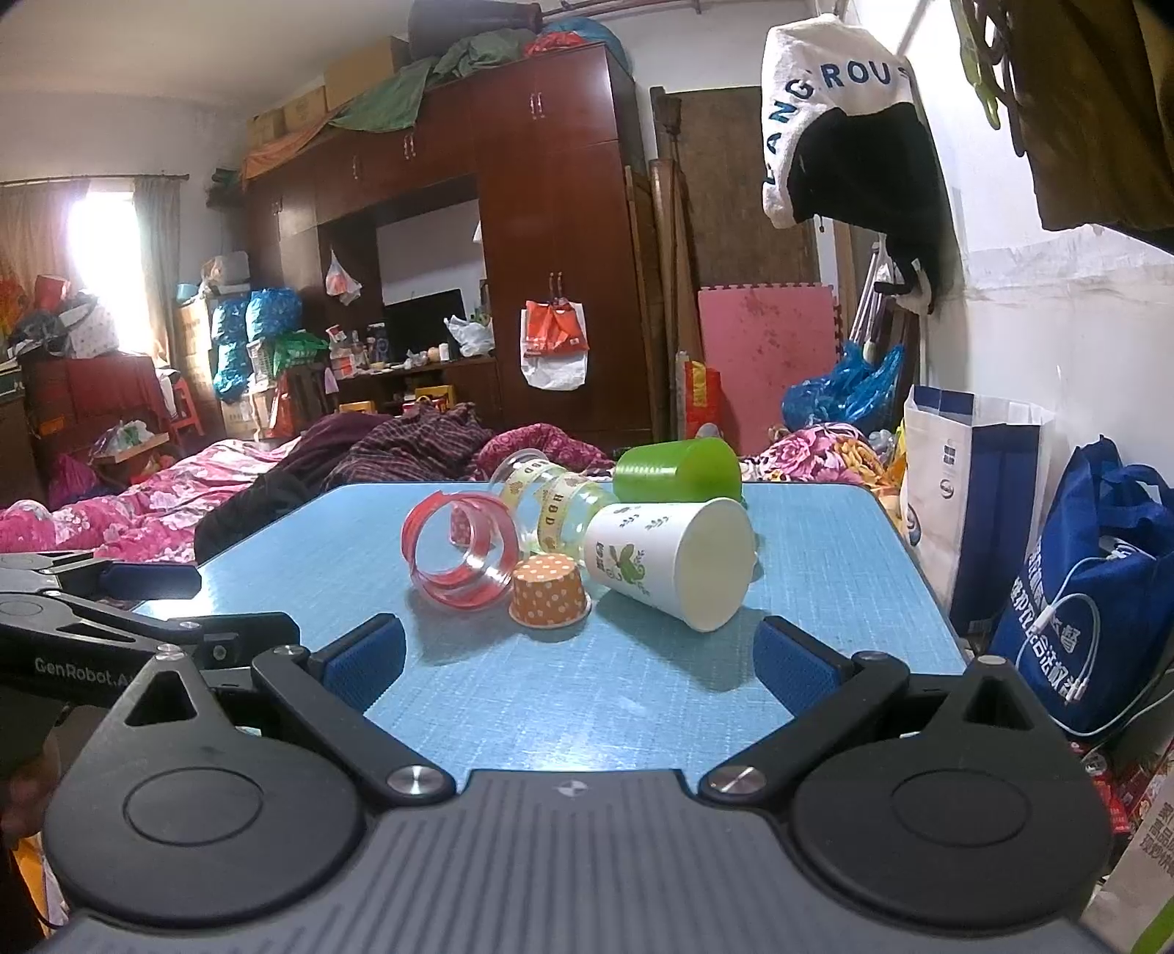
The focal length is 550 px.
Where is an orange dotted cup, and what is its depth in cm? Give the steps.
Location: (549, 591)
Opposite edges: (511, 591), (586, 591)
Span in the image = 586 - 511 = 75 px
Real span ≈ 4.3 cm
Distance from the camera = focal length · real span / span in the image = 550 · 4.3 / 75 = 31.5 cm
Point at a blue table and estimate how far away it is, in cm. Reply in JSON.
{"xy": [588, 698], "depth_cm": 24.4}
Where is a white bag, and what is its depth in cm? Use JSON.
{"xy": [969, 478], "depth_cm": 62.0}
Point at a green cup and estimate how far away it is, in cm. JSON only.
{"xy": [679, 463], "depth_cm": 37.8}
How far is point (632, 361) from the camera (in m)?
2.548
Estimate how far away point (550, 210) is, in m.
2.422
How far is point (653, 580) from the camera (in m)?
0.274
